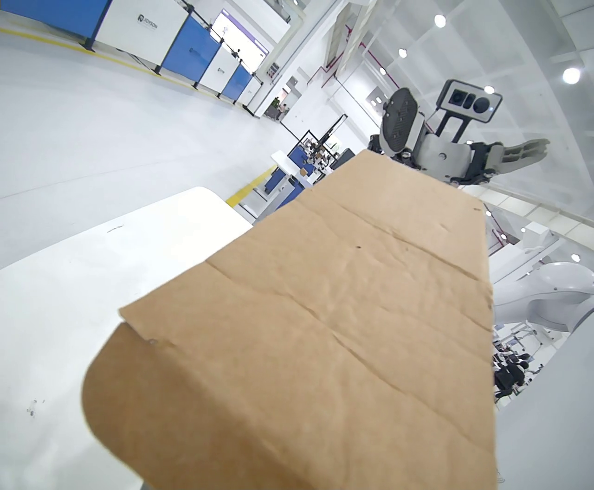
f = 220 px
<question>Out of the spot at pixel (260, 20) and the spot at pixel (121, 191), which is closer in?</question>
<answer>The spot at pixel (121, 191)</answer>
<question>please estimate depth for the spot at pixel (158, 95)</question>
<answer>Around 2.89 m</answer>
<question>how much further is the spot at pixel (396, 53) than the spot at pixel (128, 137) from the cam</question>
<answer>Around 3.90 m</answer>
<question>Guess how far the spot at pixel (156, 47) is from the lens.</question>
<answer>Around 3.05 m</answer>
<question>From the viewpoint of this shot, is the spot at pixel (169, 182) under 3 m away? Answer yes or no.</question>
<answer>Yes</answer>
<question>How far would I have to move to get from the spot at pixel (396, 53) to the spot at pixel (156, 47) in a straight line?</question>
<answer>Around 6.06 m</answer>
